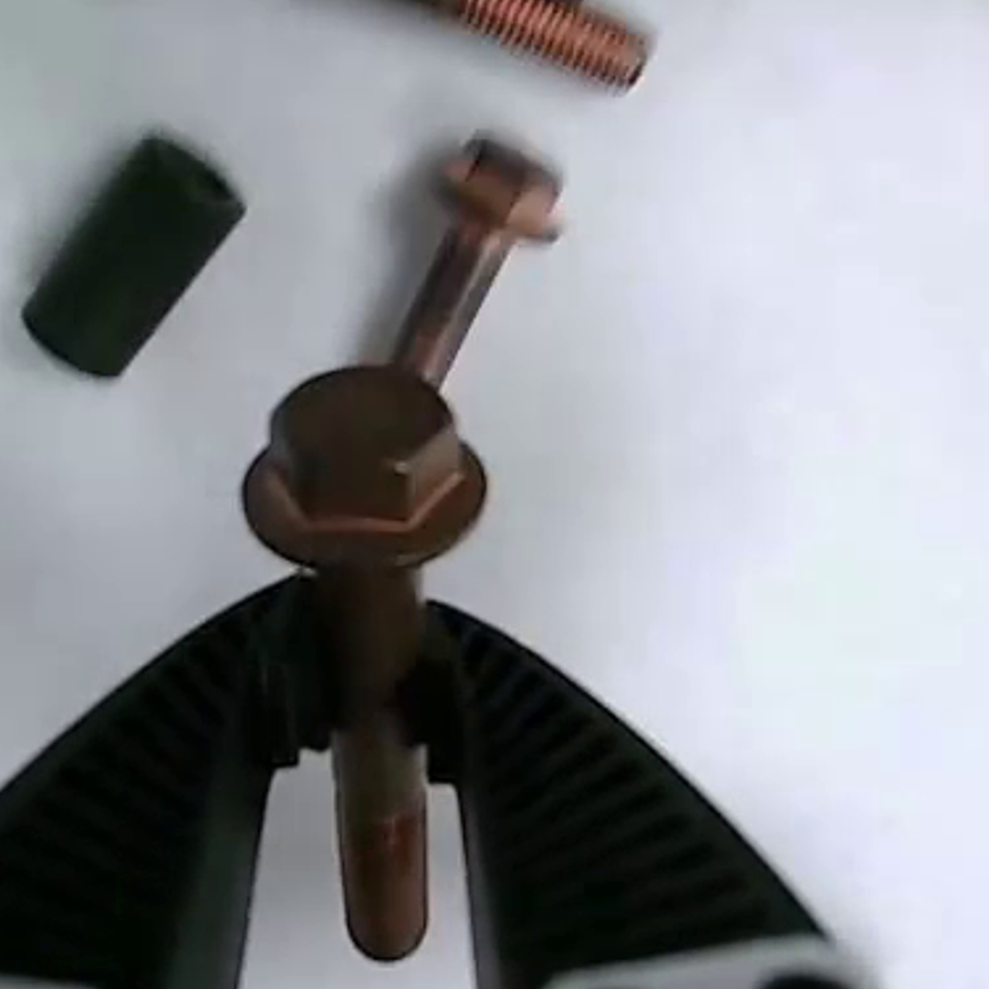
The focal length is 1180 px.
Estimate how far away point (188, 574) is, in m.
0.21
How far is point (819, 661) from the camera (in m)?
0.22
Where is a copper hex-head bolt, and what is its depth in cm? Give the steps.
Location: (501, 190)
Opposite edges: (459, 349), (516, 149)
Span in the image = √((516 - 459)² + (349 - 149)²) = 208 px
Actual span ≈ 3.2 cm
Depth = focal length · actual span / span in the image = 1180 · 3.2 / 208 = 18.2 cm
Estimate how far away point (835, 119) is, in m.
0.18
